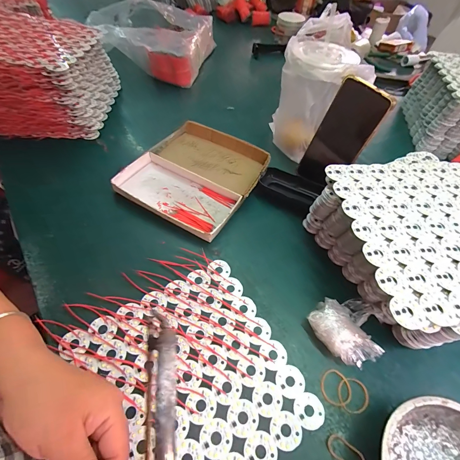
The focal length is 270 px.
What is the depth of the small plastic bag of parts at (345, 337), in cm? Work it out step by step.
Endpoints: (325, 297), (360, 368)
Actual size ≈ 9.3 cm
Size in the image = √((360 - 325)² + (368 - 297)²) = 79 px
Depth = focal length × actual size / size in the image = 270 × 9.3 / 79 = 31.8 cm
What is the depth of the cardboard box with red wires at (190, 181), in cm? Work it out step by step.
Endpoints: (126, 165), (228, 220)
Actual size ≈ 20.1 cm
Size in the image = √((228 - 126)² + (220 - 165)²) = 116 px
Depth = focal length × actual size / size in the image = 270 × 20.1 / 116 = 46.8 cm
